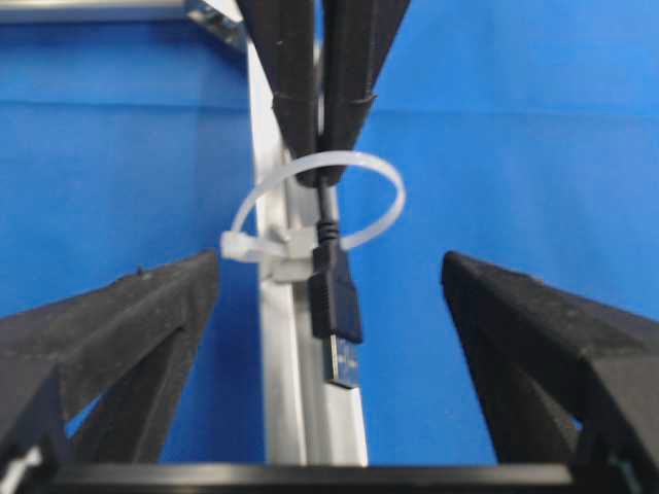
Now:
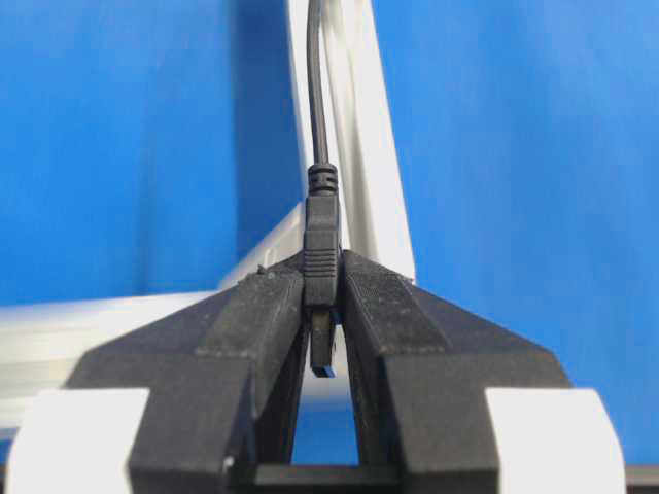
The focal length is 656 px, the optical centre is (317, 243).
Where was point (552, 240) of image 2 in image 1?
out of view
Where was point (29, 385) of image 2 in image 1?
out of view
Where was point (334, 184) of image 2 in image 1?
moved
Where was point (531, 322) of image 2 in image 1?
out of view
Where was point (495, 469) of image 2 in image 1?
out of view
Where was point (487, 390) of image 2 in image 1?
out of view
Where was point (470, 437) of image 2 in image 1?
out of view
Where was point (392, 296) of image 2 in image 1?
on the gripper
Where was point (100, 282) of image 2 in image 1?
out of view
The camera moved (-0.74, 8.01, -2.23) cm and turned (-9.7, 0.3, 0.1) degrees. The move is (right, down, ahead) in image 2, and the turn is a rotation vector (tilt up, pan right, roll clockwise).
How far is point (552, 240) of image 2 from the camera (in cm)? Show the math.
In image 1: out of view, so can't triangulate
Depth ≈ 23.3 cm
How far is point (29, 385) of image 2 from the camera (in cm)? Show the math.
In image 1: out of view, so can't triangulate
Depth ≈ 18.2 cm
